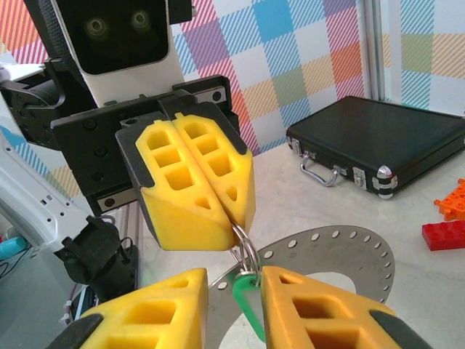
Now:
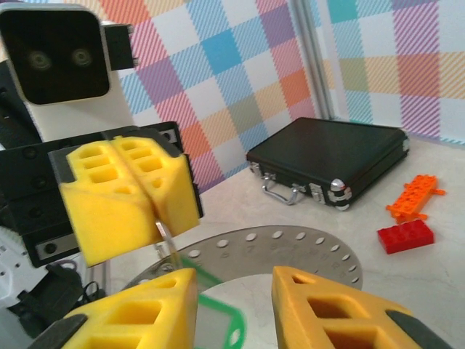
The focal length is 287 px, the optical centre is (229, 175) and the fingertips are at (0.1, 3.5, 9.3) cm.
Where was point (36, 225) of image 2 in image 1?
[98, 186]
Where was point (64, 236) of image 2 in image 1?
[120, 192]
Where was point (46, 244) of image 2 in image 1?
[106, 199]
